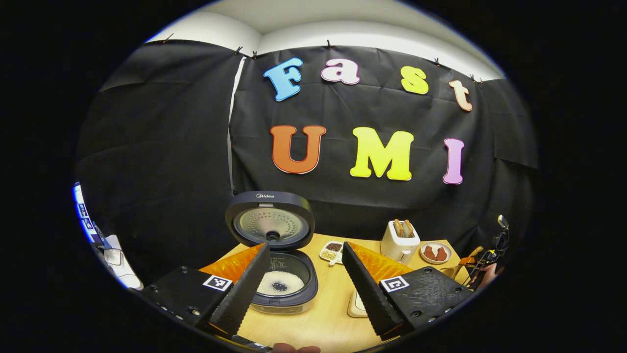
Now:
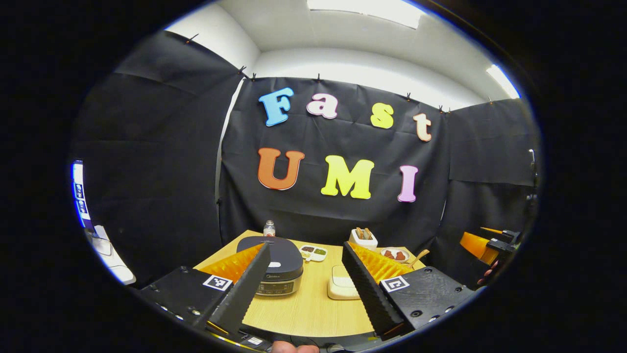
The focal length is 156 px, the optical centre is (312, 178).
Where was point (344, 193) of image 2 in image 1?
[379, 174]
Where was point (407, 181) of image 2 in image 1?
[453, 158]
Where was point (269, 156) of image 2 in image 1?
[284, 135]
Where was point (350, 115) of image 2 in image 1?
[376, 79]
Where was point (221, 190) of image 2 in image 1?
[235, 180]
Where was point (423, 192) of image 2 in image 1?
[469, 173]
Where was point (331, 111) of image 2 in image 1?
[351, 76]
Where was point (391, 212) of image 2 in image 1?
[435, 196]
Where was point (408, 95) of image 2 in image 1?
[436, 60]
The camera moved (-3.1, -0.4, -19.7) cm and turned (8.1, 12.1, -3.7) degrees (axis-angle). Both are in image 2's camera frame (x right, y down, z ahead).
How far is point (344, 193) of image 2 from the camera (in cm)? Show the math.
In image 1: (379, 174)
Lens distortion: small
Without the rotation = (379, 174) rotated by (-8.1, -12.1, 3.7) degrees = (342, 199)
Parallax in y = 199 − 193 = 6 px, too small to triangulate
Depth by eye ≈ 101.2 cm
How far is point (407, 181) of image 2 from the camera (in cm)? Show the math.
In image 1: (453, 158)
Lens distortion: too large to triangulate
Depth by eye ≈ 96.2 cm
